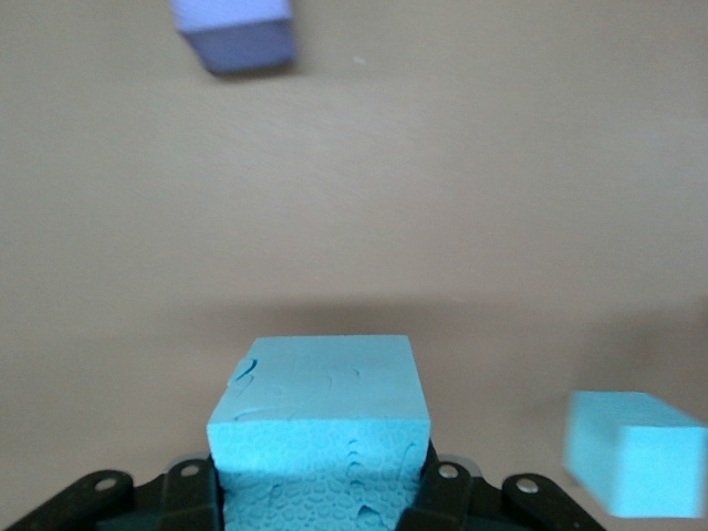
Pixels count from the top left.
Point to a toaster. No toaster in view, so I can't say.
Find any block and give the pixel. (322, 415)
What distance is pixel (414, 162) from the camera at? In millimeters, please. Estimated at 298 mm.
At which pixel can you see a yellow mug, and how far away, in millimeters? I don't see the yellow mug anywhere in the frame.
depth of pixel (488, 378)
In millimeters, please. Maybe 321 mm.
